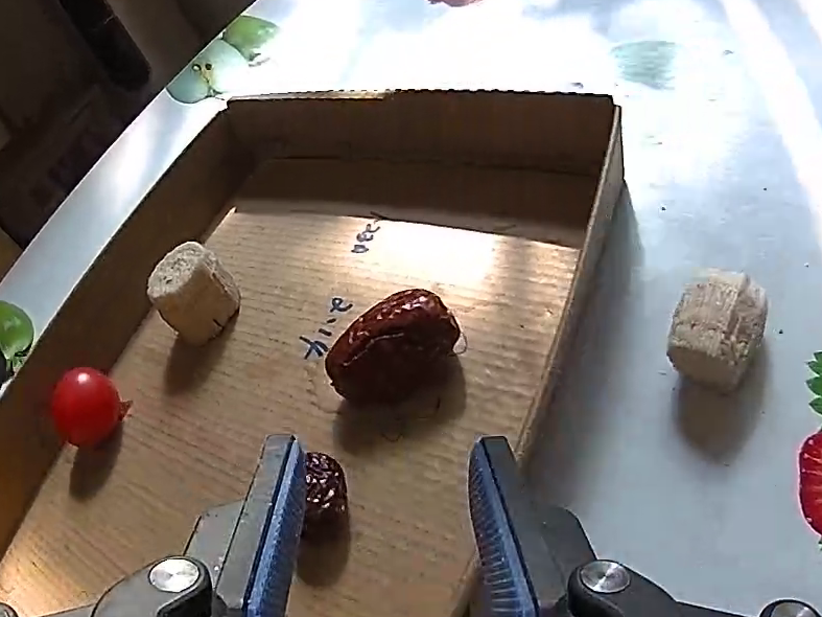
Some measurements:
Prompt: From the middle of the image, which direction, right or left, should a sideways sweep go so that it reaches the border having never met the cherry tomato at pixel column 86, row 406?
a. left
b. right
Response: b. right

Prompt: Told to pick the object farther left in the photo, which should the robot choose: the dark red date-like fruit at pixel column 399, row 340 or the cherry tomato at pixel column 86, row 406?
a. the dark red date-like fruit
b. the cherry tomato
Response: b. the cherry tomato

